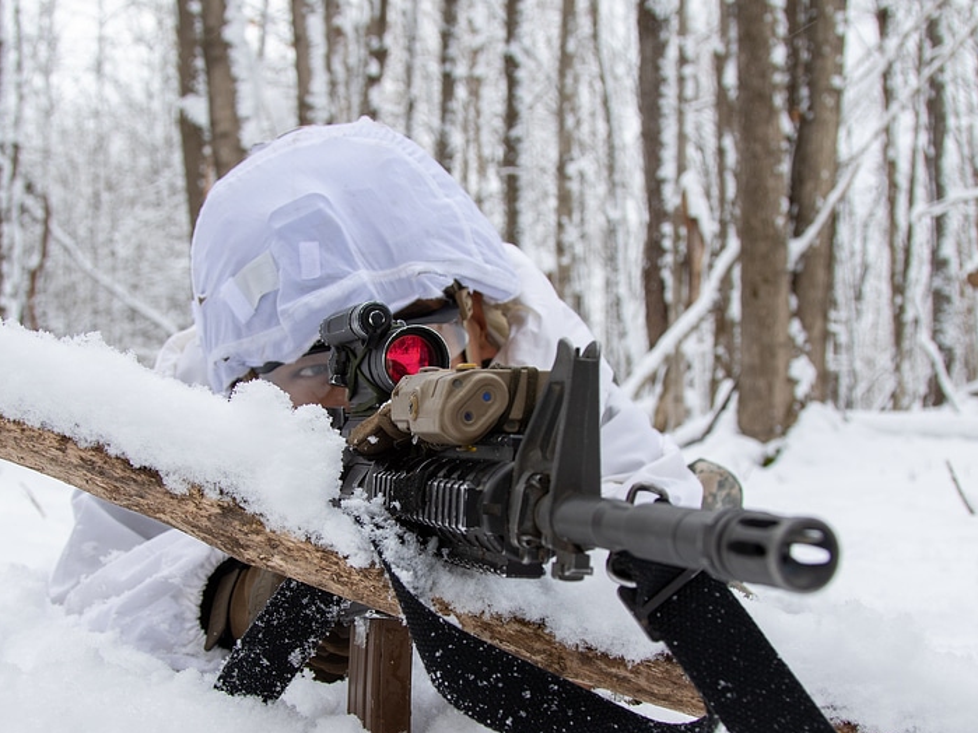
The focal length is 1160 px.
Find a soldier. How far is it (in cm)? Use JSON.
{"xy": [269, 332], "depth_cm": 94.5}
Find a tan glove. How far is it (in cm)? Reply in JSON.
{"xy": [246, 606], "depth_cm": 89.0}
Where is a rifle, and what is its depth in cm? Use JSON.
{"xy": [526, 466], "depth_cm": 56.6}
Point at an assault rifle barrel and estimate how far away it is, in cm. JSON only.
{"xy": [705, 540], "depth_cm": 48.0}
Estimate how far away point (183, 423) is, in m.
0.670
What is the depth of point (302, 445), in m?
0.680
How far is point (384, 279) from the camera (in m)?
0.947
